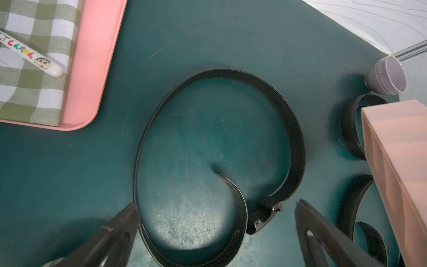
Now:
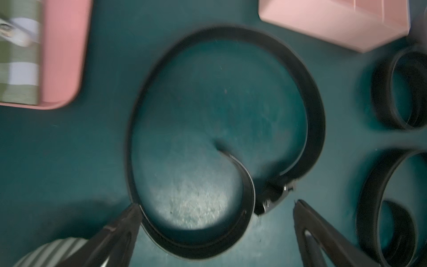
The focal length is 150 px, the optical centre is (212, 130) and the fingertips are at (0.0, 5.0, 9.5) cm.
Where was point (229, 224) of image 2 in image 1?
[223, 244]
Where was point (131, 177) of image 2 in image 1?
[135, 196]
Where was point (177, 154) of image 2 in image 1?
[178, 175]
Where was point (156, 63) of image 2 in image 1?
[167, 95]
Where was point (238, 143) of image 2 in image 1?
[232, 167]
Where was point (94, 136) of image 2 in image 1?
[104, 156]
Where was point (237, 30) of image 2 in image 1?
[232, 72]
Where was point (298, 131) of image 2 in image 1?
[283, 158]
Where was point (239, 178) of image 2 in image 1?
[232, 199]
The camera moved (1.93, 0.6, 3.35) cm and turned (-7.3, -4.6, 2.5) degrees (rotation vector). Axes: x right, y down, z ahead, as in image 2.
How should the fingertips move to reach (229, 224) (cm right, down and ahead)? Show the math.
In image 1: (223, 244)
Lens distortion: small
Without the rotation = (223, 244) rotated by (7.3, 4.6, -2.5) degrees = (238, 217)
Parallax in x = 238 - 229 = 9 px, too small to triangulate
Depth by eye ≈ 23.8 cm
Right of the camera ≈ 2.9 cm
Down from the camera ≈ 14.0 cm
Offset = (right, down, depth) - fingertips = (2.9, 14.0, 23.8) - (0.0, 5.0, 9.5) = (2.9, 9.0, 14.3) cm
Is that point where the fingertips would close? no
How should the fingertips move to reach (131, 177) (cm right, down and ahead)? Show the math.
In image 1: (135, 196)
Lens distortion: small
Without the rotation = (135, 196) rotated by (7.3, 4.6, -2.5) degrees = (155, 175)
Parallax in x = 155 - 131 = 24 px
Pixels from centre = 155 - 212 = -57 px
Depth = (focal length · move right - pixels from centre · move ahead) / parallax = (150 · 1.93 - (-57) · 3.35) / 24 = (289.5 - (-190.95)) / 24 = 480.45 / 24 = 20.0 cm
Right of the camera ≈ -10.7 cm
Down from the camera ≈ 5.9 cm
Offset = (right, down, depth) - fingertips = (-10.7, 5.9, 20.0) - (0.0, 5.0, 9.5) = (-10.7, 0.9, 10.5) cm
Is that point where the fingertips would close? no
